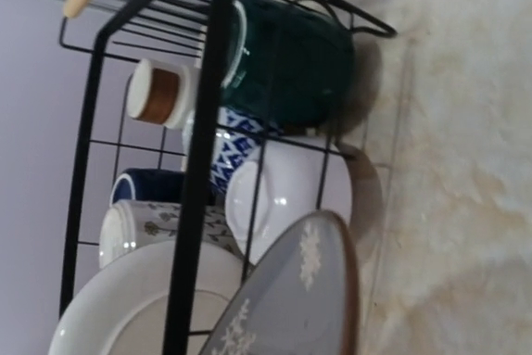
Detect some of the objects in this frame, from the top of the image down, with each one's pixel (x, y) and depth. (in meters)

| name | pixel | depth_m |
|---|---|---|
| white and brown cup | [162, 93] | 0.464 |
| blue patterned cup | [232, 148] | 0.394 |
| white bowl | [290, 177] | 0.311 |
| dark blue cup | [140, 184] | 0.456 |
| white floral mug | [128, 225] | 0.371 |

